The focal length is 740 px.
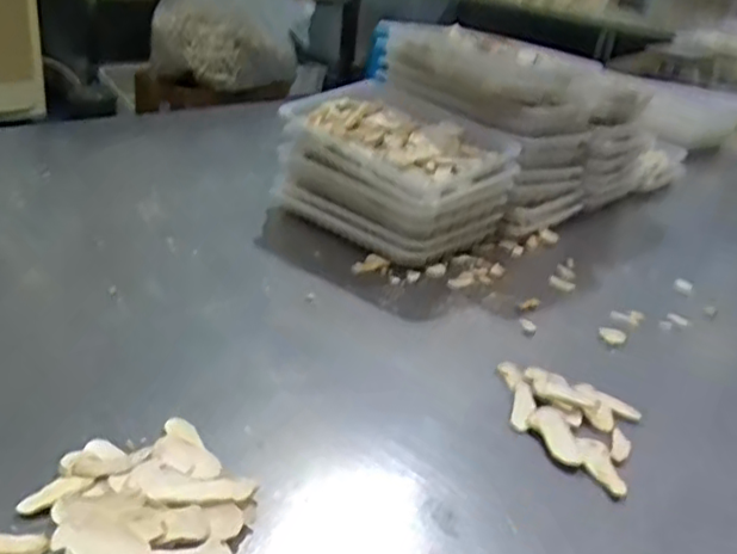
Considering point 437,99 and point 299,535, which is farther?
point 437,99

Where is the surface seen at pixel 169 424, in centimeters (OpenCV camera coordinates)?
(-13.3, 9.8, 49.4)

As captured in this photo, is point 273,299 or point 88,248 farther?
point 88,248

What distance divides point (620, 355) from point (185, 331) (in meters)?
0.394

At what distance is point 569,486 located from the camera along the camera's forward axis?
0.498m

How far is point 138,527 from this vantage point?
1.300ft

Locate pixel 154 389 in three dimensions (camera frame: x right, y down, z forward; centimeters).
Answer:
(-15.5, 8.1, 53.5)

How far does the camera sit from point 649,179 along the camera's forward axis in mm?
1142

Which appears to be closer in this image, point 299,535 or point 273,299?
point 299,535

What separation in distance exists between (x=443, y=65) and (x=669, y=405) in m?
0.449

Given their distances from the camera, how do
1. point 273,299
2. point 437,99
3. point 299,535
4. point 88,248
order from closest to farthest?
1. point 299,535
2. point 273,299
3. point 88,248
4. point 437,99

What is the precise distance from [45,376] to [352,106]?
470 millimetres

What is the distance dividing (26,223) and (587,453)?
1.978ft

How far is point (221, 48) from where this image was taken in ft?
9.185

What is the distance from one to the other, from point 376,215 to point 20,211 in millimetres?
387

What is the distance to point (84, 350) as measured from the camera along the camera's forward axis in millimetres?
572

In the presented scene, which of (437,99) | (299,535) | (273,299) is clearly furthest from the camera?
(437,99)

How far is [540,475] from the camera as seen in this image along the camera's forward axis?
505mm

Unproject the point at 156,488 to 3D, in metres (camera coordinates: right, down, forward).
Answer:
(-0.120, 0.120, 0.420)

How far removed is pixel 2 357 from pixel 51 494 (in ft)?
0.554

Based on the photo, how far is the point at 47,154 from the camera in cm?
95.6

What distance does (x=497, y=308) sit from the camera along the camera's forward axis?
72.3 centimetres

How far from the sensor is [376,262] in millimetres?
774
